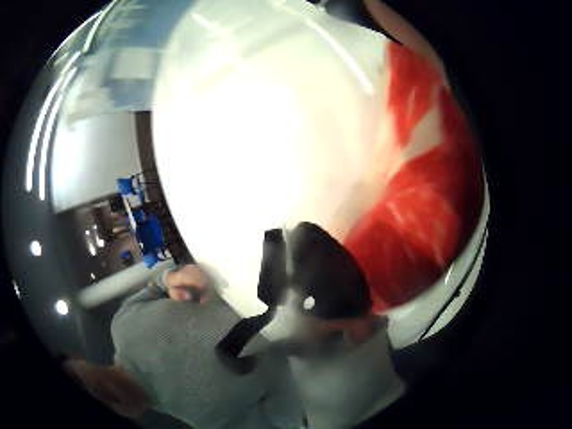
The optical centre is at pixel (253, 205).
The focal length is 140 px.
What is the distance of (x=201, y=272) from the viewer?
300 millimetres
